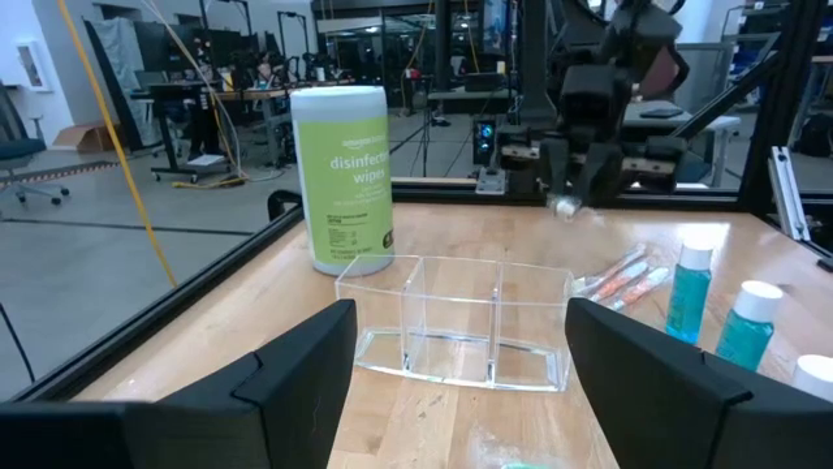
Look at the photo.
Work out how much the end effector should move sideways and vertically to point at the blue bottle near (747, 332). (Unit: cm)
right: 20.8 / down: 9.8
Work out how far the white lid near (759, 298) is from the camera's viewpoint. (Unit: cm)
26.5
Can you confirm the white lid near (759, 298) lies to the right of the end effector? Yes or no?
Yes.
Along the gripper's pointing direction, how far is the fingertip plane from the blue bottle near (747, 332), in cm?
14.4
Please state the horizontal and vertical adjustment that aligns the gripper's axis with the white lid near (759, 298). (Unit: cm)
right: 20.5 / down: 7.1
